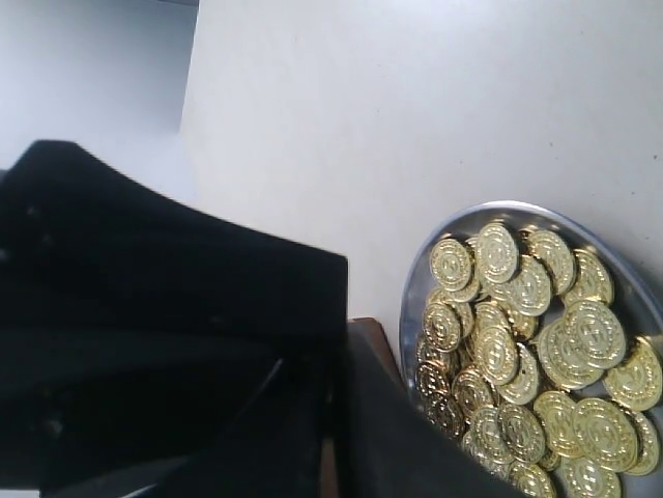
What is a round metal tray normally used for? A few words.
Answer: Holding or serving things
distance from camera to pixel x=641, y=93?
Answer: Roughly 23.1 centimetres.
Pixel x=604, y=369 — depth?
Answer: Roughly 24.5 centimetres.
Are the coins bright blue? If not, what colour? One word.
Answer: Gold
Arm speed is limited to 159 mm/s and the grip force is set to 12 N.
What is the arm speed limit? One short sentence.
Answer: The arm speed limit is 159 mm/s.
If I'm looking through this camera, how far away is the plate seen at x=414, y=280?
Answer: Roughly 35.6 centimetres.
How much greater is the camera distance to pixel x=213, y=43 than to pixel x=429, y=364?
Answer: Roughly 48.8 centimetres.
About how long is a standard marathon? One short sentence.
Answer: A standard marathon is about 42.2 kilometres long.
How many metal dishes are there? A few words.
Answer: Just one dish
